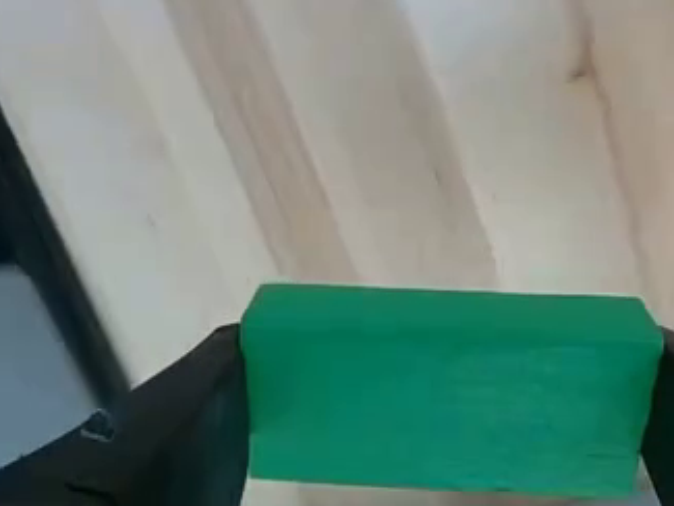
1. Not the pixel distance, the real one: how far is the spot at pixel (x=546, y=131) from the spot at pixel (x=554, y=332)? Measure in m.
0.118 m
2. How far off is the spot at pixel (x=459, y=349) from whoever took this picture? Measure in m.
0.091 m
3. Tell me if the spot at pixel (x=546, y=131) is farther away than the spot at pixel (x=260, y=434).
Yes
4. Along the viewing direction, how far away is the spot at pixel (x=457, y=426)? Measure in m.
0.095 m
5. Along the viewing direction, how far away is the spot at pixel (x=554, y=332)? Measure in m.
0.090 m
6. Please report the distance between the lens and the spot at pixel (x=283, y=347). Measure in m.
0.094 m
